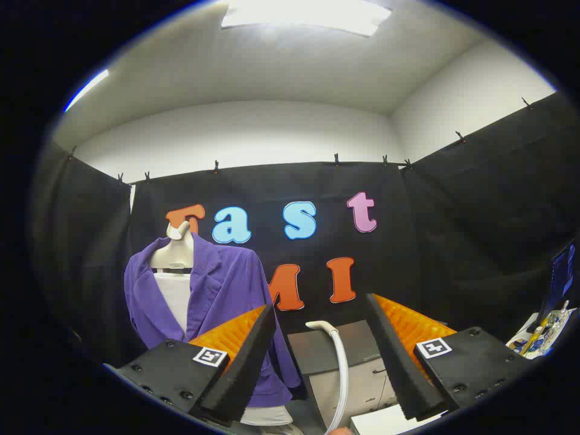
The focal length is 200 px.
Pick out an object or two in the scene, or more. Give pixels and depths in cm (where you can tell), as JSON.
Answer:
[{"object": "white box", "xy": [378, 420]}, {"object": "white mannequin torso", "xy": [177, 250], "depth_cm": 46.5}, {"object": "white curved steamer hose", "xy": [341, 362], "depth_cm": 40.0}, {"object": "purple jacket", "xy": [217, 302], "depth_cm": 40.7}]

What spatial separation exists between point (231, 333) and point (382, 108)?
250.5 cm

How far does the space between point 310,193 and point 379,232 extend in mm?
553

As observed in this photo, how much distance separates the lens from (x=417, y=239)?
1.256m

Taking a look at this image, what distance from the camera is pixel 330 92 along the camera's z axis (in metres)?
1.593

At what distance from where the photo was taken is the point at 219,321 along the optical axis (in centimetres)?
39.2

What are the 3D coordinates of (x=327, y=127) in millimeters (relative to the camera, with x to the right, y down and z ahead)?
(312, -940, 1606)

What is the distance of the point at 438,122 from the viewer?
3.939 feet

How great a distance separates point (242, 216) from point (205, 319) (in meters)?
0.843

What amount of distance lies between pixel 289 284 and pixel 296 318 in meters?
0.242

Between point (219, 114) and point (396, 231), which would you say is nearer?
point (396, 231)

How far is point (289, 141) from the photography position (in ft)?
4.882

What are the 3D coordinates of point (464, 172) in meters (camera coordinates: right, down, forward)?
(1.097, -0.357, 0.867)

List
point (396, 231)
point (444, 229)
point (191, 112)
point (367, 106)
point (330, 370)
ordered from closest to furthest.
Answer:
point (330, 370) → point (444, 229) → point (396, 231) → point (191, 112) → point (367, 106)

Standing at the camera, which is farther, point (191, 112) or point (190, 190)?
point (191, 112)

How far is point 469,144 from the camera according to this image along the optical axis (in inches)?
31.15

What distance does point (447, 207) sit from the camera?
101.9 centimetres

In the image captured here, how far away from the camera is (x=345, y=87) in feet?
5.004
